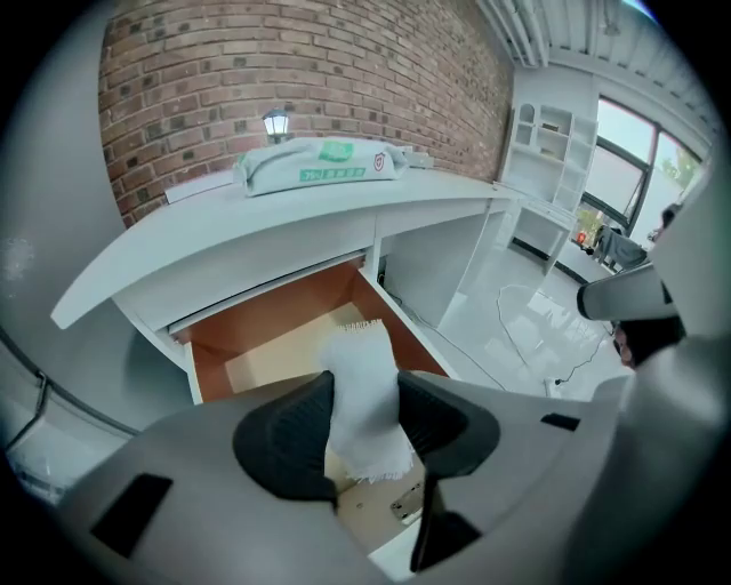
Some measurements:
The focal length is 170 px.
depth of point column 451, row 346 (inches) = 33.2
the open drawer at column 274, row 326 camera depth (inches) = 10.4
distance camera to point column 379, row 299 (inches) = 10.7
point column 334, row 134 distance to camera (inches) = 21.4
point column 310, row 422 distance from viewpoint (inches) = 2.6
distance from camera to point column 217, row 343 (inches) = 7.9
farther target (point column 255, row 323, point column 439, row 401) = point column 255, row 323
